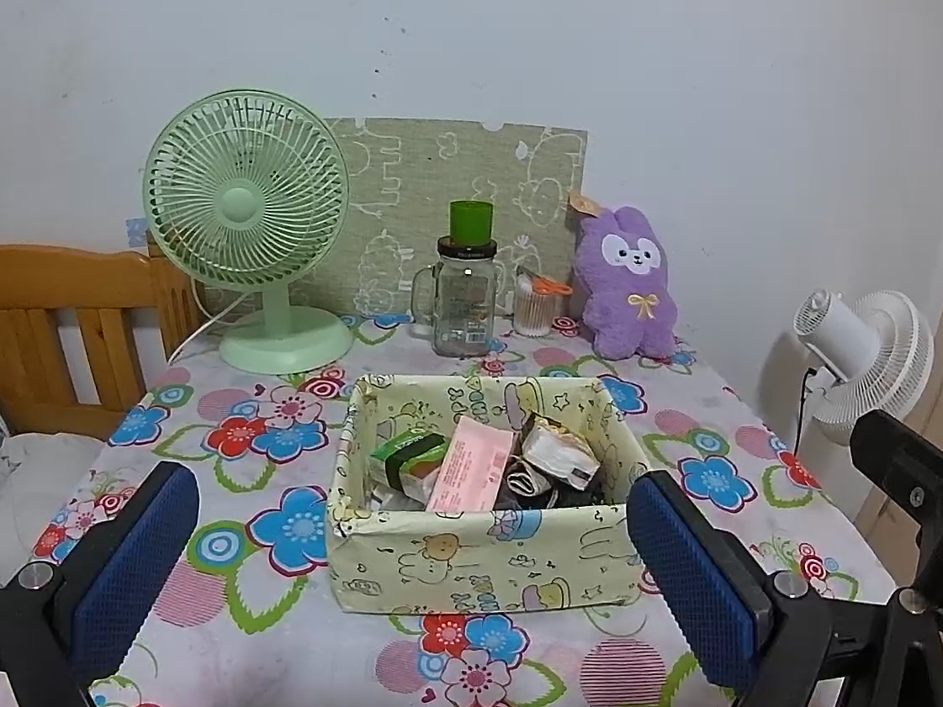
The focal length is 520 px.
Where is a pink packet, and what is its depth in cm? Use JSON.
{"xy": [472, 461], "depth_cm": 32.1}
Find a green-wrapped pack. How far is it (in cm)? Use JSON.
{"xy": [409, 453], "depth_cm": 35.3}
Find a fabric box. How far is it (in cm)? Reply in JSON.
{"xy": [480, 560], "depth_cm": 26.7}
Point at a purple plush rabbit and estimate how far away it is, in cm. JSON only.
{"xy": [629, 281], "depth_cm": 63.3}
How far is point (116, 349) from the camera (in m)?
0.75
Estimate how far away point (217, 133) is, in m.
0.45
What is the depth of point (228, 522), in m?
0.37
